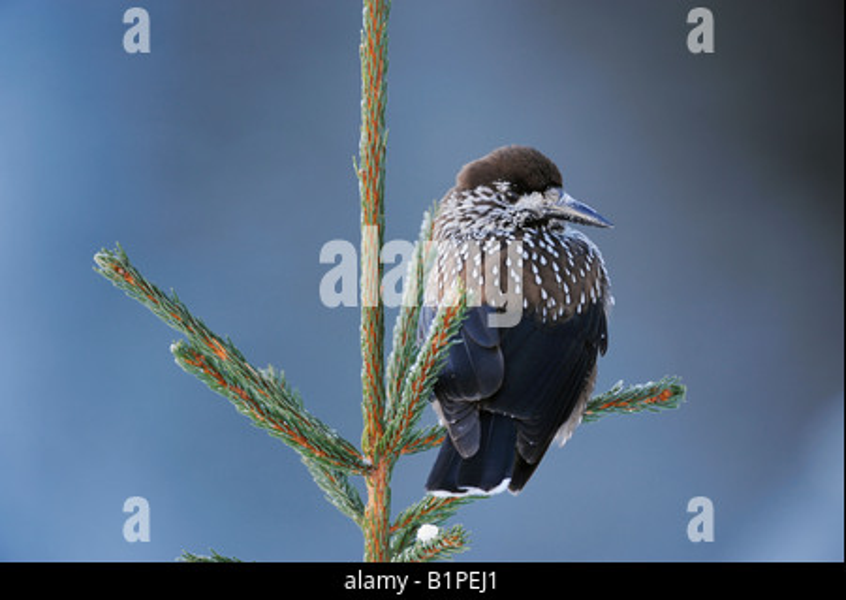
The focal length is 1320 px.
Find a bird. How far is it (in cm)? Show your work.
Position in the image: (534, 322)
Endpoints: (497, 491), (527, 149)
Apparent size = √((527 - 497)² + (491 - 149)²) = 343 px
True size ≈ 23.9 cm
Depth = focal length × true size / apparent size = 1320 × 23.9 / 343 = 92.0 cm
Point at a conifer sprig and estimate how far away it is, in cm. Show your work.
Position in the image: (235, 373)
Endpoints: (96, 254), (360, 473)
Apparent size = √((360 - 96)² + (473 - 254)²) = 343 px
True size ≈ 18.1 cm
Depth = focal length × true size / apparent size = 1320 × 18.1 / 343 = 69.7 cm
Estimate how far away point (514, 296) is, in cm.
92.0
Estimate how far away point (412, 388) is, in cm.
69.2
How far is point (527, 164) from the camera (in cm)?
97.7
